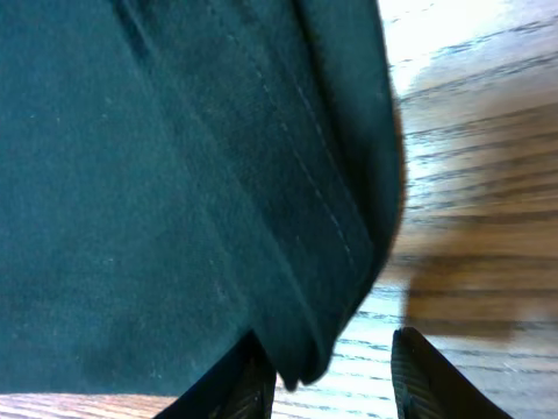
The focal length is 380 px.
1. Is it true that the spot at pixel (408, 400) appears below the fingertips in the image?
Yes.
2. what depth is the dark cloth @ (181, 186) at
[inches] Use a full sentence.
The distance from the camera to the dark cloth @ (181, 186) is 4.3 inches.
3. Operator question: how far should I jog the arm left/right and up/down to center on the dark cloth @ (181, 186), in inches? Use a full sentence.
The gripper is lined up with the dark cloth @ (181, 186) once it moves 1.7 inches to the left and 1.2 inches up.
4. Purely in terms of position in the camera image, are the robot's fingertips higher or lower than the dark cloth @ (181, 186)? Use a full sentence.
In the camera image, the robot's fingertips appear lower than the dark cloth @ (181, 186).
